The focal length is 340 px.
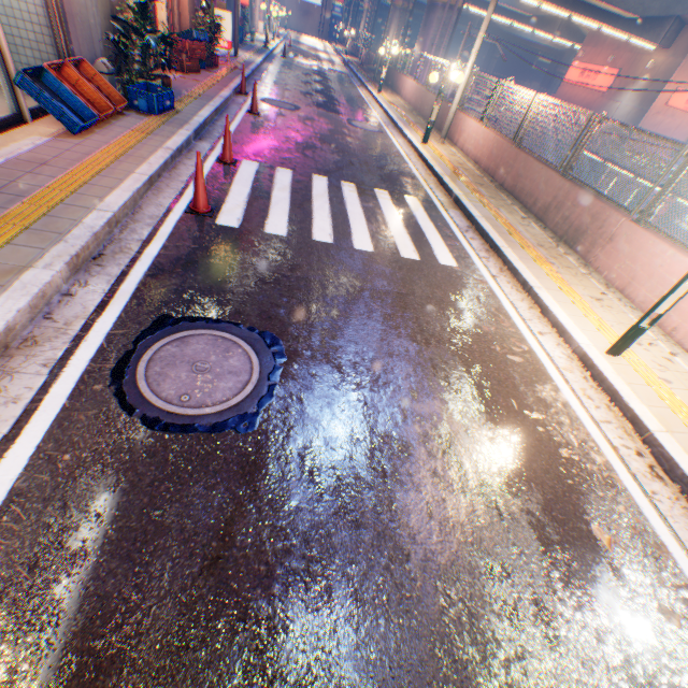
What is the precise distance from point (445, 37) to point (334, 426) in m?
28.6

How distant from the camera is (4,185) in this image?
4258 millimetres

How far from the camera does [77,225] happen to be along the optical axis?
401cm

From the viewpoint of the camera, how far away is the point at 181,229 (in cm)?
486

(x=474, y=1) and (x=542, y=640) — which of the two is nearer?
(x=542, y=640)

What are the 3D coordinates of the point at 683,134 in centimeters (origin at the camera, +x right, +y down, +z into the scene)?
(2616, -1613, 2653)

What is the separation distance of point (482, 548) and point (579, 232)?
7206 millimetres

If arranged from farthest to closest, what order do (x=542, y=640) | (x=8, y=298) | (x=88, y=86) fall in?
1. (x=88, y=86)
2. (x=8, y=298)
3. (x=542, y=640)

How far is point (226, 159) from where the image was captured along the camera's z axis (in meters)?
7.02

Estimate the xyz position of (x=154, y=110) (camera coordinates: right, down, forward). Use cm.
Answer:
(-415, -511, 752)

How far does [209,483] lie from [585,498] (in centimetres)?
327

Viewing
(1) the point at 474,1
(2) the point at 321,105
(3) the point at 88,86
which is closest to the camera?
(3) the point at 88,86

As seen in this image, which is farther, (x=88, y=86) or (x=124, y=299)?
(x=88, y=86)

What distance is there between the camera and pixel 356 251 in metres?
5.62

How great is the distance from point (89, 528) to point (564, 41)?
167 ft

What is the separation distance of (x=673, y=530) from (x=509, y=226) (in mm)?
6354

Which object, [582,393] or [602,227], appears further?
[602,227]

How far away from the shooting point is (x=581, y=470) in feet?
11.1

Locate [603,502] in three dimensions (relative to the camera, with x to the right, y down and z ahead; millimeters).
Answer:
(2382, 1455, 3156)

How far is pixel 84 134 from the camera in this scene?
19.5ft

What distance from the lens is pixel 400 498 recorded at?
2.73 meters

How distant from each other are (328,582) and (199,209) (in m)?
5.18

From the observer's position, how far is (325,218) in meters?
6.25
